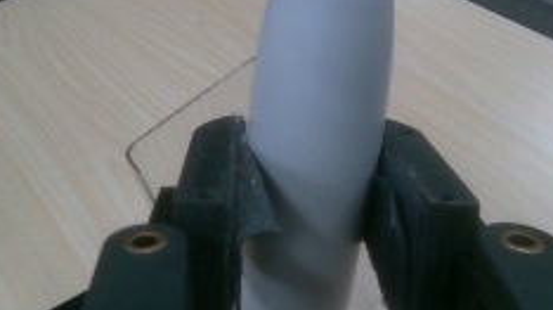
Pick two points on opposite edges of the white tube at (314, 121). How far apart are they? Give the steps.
Actual size ≈ 2.2 cm
Opposite edges: (251, 114), (380, 130)
Size in the image = √((380 − 251)² + (130 − 114)²) = 130 px
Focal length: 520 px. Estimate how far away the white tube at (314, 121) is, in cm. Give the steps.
Distance from the camera = focal length × actual size ÷ size in the image = 520 × 2.2 ÷ 130 = 8.8 cm
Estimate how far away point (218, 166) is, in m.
0.08
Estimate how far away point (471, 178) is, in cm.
34.7
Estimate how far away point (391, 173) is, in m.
0.09
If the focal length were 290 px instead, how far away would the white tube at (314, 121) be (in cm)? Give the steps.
Distance from the camera = focal length × actual size ÷ size in the image = 290 × 2.2 ÷ 130 = 4.9 cm
